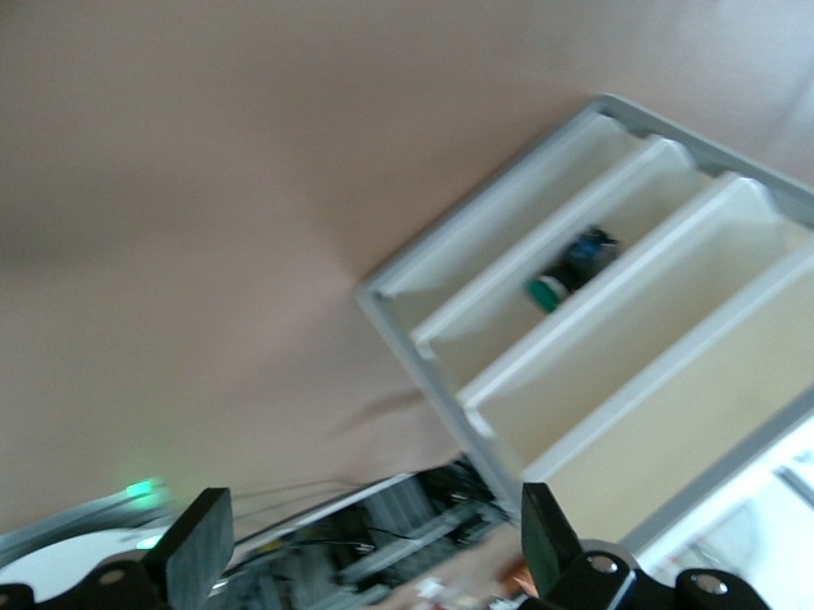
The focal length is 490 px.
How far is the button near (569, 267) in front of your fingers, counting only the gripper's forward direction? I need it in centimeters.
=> 24.7 cm
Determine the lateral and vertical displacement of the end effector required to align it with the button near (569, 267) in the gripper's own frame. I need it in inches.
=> Right by 5.5 in, then up by 3.0 in
